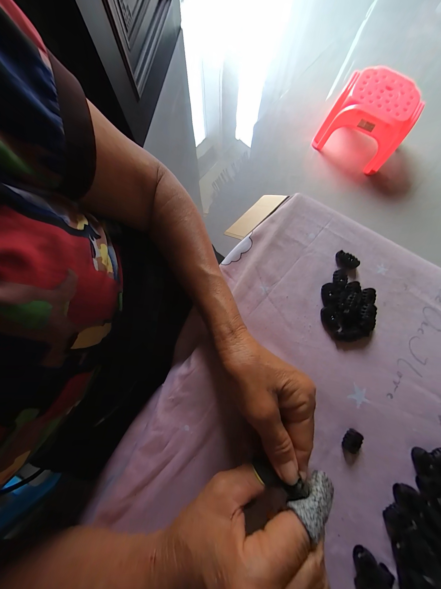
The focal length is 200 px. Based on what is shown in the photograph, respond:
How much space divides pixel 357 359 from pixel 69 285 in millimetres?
293

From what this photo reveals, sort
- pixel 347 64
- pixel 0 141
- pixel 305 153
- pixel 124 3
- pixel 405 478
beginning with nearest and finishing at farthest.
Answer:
pixel 0 141 → pixel 405 478 → pixel 124 3 → pixel 305 153 → pixel 347 64

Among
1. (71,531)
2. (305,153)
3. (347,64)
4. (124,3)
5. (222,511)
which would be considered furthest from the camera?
(347,64)

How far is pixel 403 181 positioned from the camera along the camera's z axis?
86.0cm

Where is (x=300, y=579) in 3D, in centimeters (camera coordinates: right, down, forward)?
(5.0, 17.8, 12.5)

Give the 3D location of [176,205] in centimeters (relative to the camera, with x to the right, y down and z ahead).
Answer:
(-5.0, -10.1, 22.8)

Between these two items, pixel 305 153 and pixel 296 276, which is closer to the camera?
pixel 296 276

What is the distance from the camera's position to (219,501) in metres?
0.156

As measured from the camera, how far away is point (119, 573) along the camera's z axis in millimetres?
149

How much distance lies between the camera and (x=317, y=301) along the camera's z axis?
0.246 m

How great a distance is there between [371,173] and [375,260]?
3.001 feet

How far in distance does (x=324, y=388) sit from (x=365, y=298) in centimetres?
11.7

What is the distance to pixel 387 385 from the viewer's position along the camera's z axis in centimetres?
22.9

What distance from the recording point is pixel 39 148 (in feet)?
0.419

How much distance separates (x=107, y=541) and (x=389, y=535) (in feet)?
0.884

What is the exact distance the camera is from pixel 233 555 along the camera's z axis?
12.6cm

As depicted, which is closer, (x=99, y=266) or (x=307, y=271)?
(x=99, y=266)

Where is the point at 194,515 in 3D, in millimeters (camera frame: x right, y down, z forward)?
(-20, 170, 154)

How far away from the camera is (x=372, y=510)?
205mm

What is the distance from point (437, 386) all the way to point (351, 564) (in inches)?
7.90

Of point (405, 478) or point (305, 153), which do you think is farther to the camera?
point (305, 153)

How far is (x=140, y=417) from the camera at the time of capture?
0.257 m

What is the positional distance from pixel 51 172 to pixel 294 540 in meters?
0.290
